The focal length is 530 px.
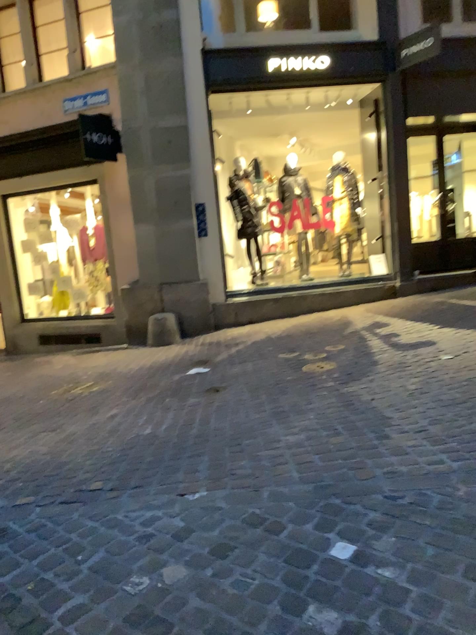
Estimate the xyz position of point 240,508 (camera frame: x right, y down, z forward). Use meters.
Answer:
(0.02, 0.84, 2.24)

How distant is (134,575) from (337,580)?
0.72 m

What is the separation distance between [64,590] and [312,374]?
274 centimetres

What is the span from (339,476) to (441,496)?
45 cm

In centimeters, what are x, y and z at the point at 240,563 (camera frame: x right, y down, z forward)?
(1, 90, 188)

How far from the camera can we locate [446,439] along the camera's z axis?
263 centimetres

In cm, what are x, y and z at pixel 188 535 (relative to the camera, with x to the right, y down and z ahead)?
(-19, 89, 209)

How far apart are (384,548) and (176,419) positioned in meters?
2.03

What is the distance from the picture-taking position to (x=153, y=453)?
9.82ft

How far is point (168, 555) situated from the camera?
1.98 meters

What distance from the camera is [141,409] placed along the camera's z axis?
4.02m

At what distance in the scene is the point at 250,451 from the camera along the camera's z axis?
2842mm

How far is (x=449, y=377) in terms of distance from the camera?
3.63 m

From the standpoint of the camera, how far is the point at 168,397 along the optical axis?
4.30m

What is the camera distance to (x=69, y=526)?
2.28 meters

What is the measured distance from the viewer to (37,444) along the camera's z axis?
11.4 ft

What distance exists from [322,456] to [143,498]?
2.92 ft
